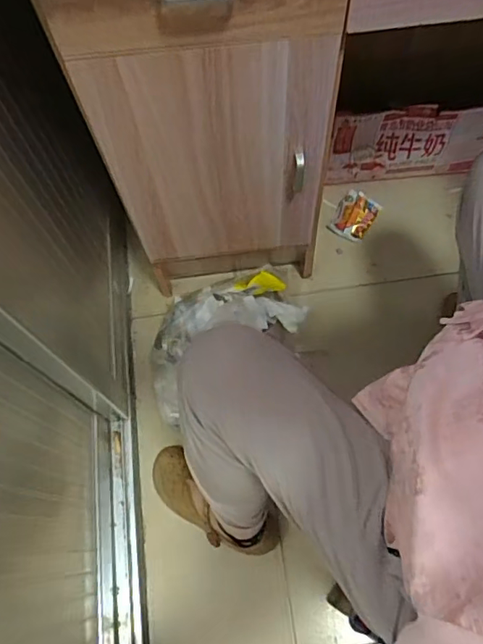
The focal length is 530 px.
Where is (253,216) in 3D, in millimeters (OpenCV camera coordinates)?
(20, -161, 804)

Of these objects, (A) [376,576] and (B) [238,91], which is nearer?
(A) [376,576]

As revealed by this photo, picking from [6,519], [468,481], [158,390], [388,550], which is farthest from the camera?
[6,519]

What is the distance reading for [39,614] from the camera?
3.636 feet

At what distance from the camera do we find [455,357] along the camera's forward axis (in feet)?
1.13

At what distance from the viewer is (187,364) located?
531 mm

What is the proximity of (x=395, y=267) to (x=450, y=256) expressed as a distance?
11.3cm

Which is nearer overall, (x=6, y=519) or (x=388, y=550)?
(x=388, y=550)

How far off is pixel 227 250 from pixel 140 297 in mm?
256

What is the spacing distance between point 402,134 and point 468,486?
0.87 metres

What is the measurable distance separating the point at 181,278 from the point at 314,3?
0.62m

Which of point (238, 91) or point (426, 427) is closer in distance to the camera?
point (426, 427)

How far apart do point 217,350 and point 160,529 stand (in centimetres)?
50.7

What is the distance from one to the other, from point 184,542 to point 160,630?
13.2cm

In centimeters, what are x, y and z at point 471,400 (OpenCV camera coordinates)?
(13.9, 4.8, 31.3)

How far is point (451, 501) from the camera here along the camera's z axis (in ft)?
0.90

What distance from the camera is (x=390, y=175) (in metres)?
1.11

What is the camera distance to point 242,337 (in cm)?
54.0

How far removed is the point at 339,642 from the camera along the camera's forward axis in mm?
807

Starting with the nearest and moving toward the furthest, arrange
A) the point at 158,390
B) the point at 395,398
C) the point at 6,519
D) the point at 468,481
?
the point at 468,481 → the point at 395,398 → the point at 158,390 → the point at 6,519

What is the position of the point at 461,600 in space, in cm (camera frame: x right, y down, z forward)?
(9.8, 12.4, 23.0)

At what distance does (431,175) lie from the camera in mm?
1105

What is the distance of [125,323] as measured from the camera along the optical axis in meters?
1.00
